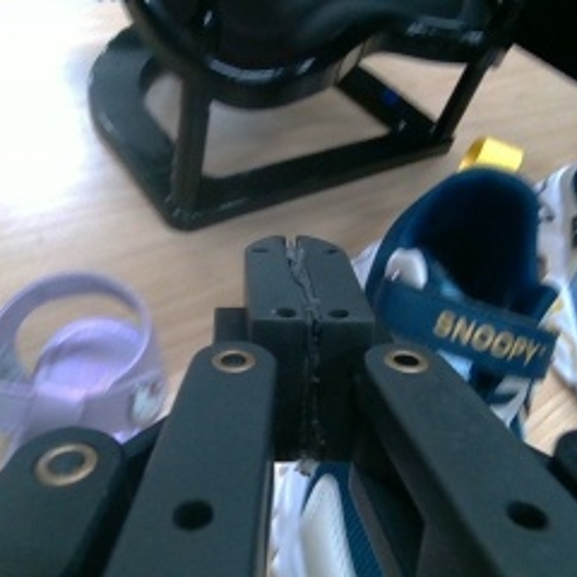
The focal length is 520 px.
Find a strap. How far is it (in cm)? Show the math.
Position in the image: (467, 330)
Opposite edges: (455, 354), (471, 301)
Apparent size = √((471 - 455)² + (354 - 301)²) = 55 px
Actual size ≈ 1.9 cm
Distance = focal length · actual size / apparent size = 520 · 1.9 / 55 = 18.0 cm
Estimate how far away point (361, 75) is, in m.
0.478
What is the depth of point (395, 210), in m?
0.373
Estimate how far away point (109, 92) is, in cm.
37.8
